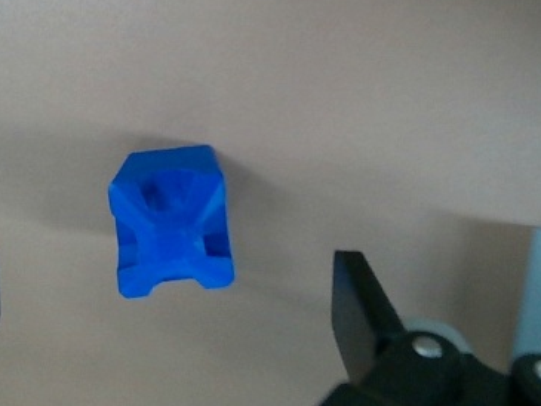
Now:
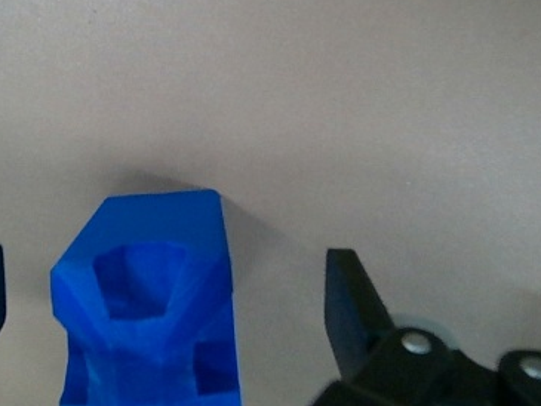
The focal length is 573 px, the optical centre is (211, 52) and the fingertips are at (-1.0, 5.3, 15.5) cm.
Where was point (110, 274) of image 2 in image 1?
[145, 187]
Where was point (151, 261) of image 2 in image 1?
[172, 180]
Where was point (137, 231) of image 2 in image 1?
[158, 166]
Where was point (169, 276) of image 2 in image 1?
[184, 188]
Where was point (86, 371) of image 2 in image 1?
[135, 243]
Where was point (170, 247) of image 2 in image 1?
[184, 172]
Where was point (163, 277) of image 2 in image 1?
[180, 191]
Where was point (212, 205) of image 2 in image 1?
[209, 152]
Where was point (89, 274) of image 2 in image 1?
[133, 186]
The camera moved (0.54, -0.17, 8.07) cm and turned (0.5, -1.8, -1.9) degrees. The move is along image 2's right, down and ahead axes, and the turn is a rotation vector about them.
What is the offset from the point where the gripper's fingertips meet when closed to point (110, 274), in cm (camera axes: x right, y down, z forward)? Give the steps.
Same point in image 1: (145, 187)
Lens distortion: small
Corrected for the turn = (145, 187) rotated by (-0.5, 1.8, 1.9) degrees = (159, 190)
Shift in y = 190 - 274 = -84 px
Pixels from centre = 190 - 52 = 138 px
Depth = (focal length * move down - pixels from centre * move ahead) / shift = (573 * (-0.17) - 138 * 8.07) / (-84) = (-97.41 - 1113.66) / (-84) = -1211.07 / (-84) = 14.4 cm
Right of the camera = (x - centre x) * depth / focal length = (110 - 211) * 14.4 / 573 = -2.5 cm
Down from the camera = (y - centre y) * depth / focal length = (274 - 52) * 14.4 / 573 = 5.6 cm
From the fingertips = (right, down, depth) - fingertips = (-2.5, 5.6, 14.4) - (-1.0, 5.3, 15.5) = (-1.5, 0.3, -1.1) cm
Between the fingers? yes
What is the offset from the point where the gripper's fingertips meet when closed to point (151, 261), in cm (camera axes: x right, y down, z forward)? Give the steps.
Same point in image 1: (172, 180)
Lens distortion: small
Corrected for the turn = (172, 180) rotated by (-0.5, 1.8, 1.9) degrees = (186, 184)
Shift in y = 184 - 261 = -77 px
Pixels from centre = 184 - 52 = 132 px
Depth = (focal length * move down - pixels from centre * move ahead) / shift = (573 * (-0.17) - 132 * 8.07) / (-77) = (-97.41 - 1065.24) / (-77) = -1162.65 / (-77) = 15.1 cm
Right of the camera = (x - centre x) * depth / focal length = (151 - 211) * 15.1 / 573 = -1.6 cm
Down from the camera = (y - centre y) * depth / focal length = (261 - 52) * 15.1 / 573 = 5.5 cm
From the fingertips = (right, down, depth) - fingertips = (-1.6, 5.5, 15.1) - (-1.0, 5.3, 15.5) = (-0.6, 0.2, -0.4) cm
Between the fingers? yes
